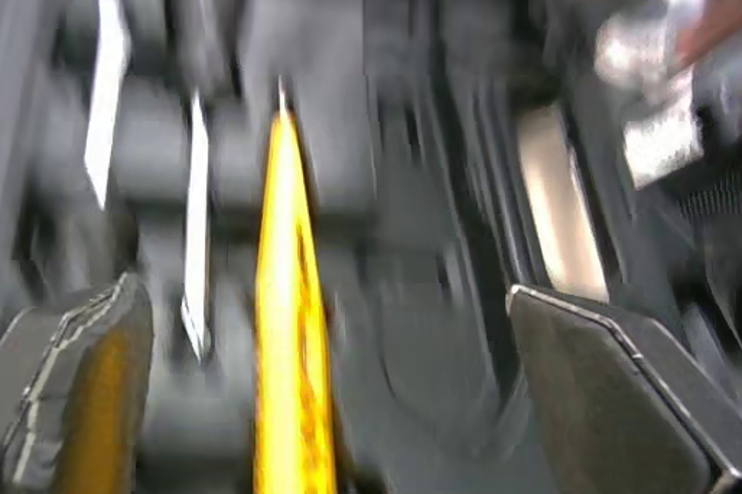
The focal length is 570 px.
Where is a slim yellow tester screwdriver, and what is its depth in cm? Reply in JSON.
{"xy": [293, 402], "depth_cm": 12.9}
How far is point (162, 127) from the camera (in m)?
0.159
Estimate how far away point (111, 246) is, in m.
0.140
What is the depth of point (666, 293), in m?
0.160
